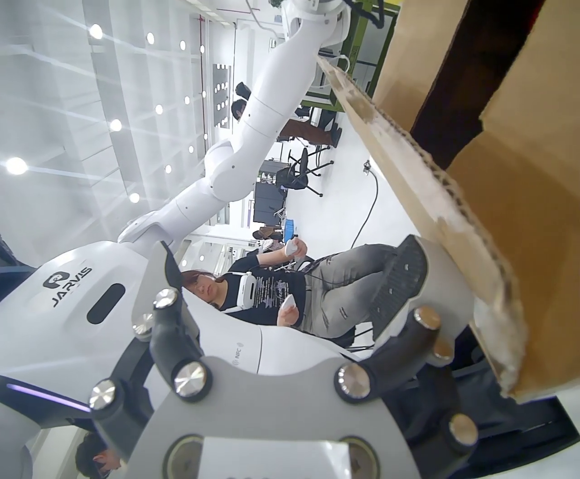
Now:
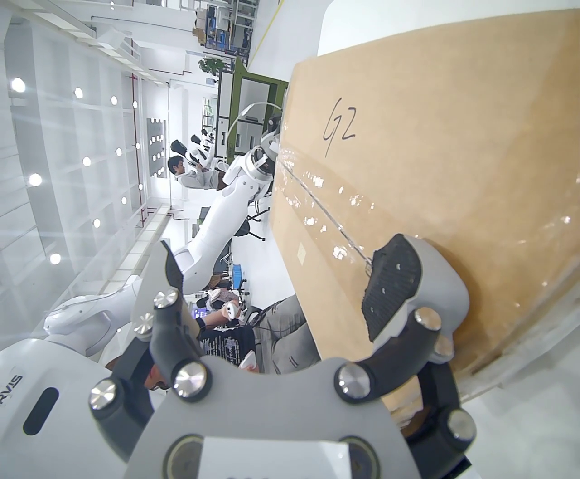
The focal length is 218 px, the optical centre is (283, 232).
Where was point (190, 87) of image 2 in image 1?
[257, 27]
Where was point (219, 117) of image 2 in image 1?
hidden
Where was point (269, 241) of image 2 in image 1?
[327, 197]
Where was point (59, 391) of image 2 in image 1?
[125, 288]
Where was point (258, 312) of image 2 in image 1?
[310, 261]
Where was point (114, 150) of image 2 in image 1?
[183, 98]
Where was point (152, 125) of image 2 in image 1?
[218, 72]
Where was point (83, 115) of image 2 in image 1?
[155, 62]
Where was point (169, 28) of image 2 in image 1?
out of view
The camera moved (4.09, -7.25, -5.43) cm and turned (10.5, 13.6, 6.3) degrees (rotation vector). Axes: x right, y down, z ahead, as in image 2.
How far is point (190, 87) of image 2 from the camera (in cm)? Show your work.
Match in image 1: (257, 27)
Lens distortion: too large to triangulate
Depth by eye ~ 582.9 cm
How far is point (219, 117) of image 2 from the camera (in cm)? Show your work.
Match in image 1: hidden, so can't triangulate
Depth by eye ~ 188.0 cm
